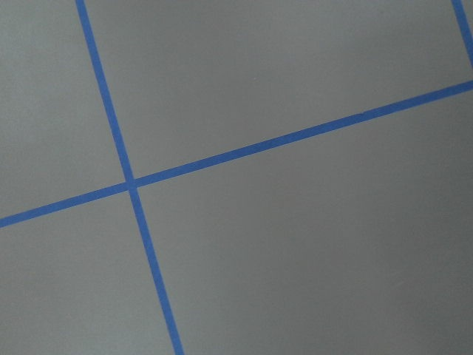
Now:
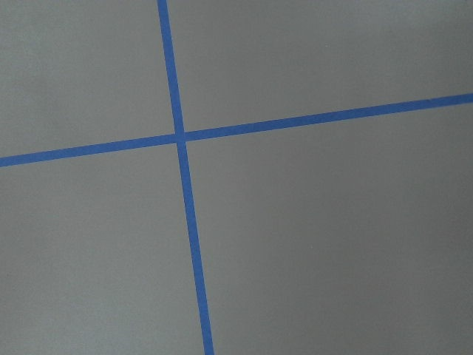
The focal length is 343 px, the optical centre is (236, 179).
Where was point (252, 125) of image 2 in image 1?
[196, 163]
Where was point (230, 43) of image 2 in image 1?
[164, 89]
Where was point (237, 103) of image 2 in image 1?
[179, 144]
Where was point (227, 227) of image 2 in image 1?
[187, 263]
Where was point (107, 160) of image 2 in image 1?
[65, 217]
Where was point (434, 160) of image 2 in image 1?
[374, 170]
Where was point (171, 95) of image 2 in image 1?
[117, 146]
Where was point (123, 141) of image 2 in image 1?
[78, 196]
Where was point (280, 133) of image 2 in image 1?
[224, 166]
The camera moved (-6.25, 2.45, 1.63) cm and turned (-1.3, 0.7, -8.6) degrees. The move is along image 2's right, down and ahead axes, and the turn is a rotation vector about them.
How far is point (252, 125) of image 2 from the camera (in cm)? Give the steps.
Match in image 1: (196, 163)
Lens distortion: small
Corrected for the turn = (196, 163) rotated by (1.3, -0.7, 8.6) degrees = (195, 149)
Disparity in x = 195 − 252 = -57 px
Pixels from centre = 195 − 236 = -41 px
Depth = (focal length × move right − pixels from centre × move ahead) ÷ disparity = (343 × (-6.25) − (-41) × 1.63) ÷ (-57) = (-2143.75 − (-66.83)) ÷ (-57) = -2076.92 ÷ (-57) = 36.4 cm
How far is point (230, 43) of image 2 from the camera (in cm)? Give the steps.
Match in image 1: (164, 89)
Lens distortion: small
Corrected for the turn = (164, 89) rotated by (1.3, -0.7, 8.6) degrees = (174, 70)
Disparity in x = 174 − 230 = -56 px
Pixels from centre = 174 − 236 = -62 px
Depth = (focal length × move right − pixels from centre × move ahead) ÷ disparity = (343 × (-6.25) − (-62) × 1.63) ÷ (-56) = (-2143.75 − (-101.06)) ÷ (-56) = -2042.69 ÷ (-56) = 36.5 cm
